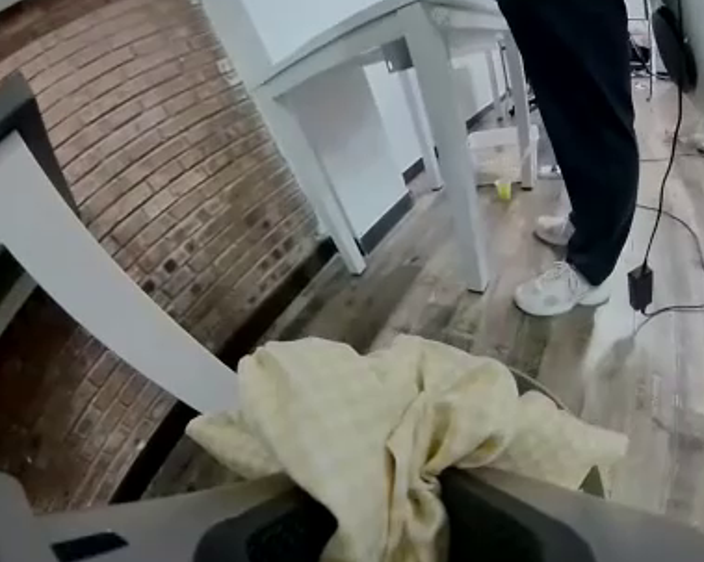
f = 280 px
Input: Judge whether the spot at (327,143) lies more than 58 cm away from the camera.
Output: yes
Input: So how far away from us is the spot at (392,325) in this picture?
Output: It's 81.7 cm away.
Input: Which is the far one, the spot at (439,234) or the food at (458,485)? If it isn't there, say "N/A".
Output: N/A
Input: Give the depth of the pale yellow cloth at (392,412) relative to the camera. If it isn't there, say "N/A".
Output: 9.1 cm or so.
